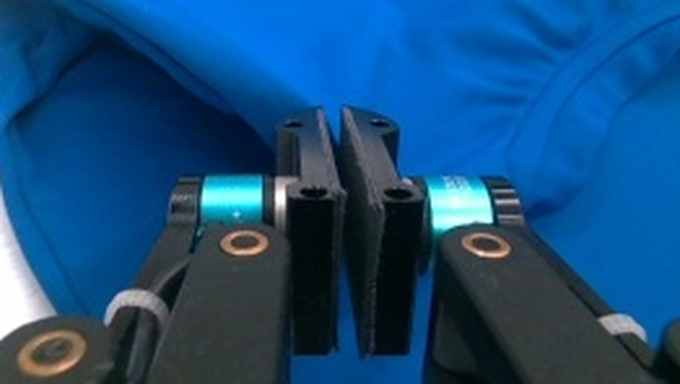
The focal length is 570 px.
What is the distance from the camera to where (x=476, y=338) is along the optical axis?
2.65 inches

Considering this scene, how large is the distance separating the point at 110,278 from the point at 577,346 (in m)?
0.099

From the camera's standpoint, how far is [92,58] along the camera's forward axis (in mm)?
160

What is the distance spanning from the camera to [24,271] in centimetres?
12.2

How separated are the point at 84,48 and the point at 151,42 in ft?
0.100

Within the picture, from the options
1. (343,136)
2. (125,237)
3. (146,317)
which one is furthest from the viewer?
(125,237)

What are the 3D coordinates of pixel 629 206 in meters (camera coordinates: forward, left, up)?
(0.177, -0.085, -0.004)

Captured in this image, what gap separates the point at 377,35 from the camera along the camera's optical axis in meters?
0.179

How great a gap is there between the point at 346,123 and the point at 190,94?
71 mm

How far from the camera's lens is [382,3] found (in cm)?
18.7

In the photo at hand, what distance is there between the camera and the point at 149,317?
66 millimetres

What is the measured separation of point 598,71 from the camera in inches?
7.31

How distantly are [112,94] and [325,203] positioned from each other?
0.340ft

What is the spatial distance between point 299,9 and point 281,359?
0.144 metres

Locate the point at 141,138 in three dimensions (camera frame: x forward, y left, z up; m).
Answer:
(0.156, 0.057, 0.015)

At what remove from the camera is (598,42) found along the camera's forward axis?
19.2 cm

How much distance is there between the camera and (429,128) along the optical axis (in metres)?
0.165

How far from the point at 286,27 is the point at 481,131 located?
67 millimetres

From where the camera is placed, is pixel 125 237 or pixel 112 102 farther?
pixel 112 102

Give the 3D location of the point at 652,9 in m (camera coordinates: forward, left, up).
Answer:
(0.204, -0.109, 0.064)

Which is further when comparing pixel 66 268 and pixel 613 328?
pixel 66 268

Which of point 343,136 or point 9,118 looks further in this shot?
point 9,118

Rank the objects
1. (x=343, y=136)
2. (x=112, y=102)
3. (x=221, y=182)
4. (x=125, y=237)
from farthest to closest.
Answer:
(x=112, y=102) > (x=125, y=237) > (x=343, y=136) > (x=221, y=182)
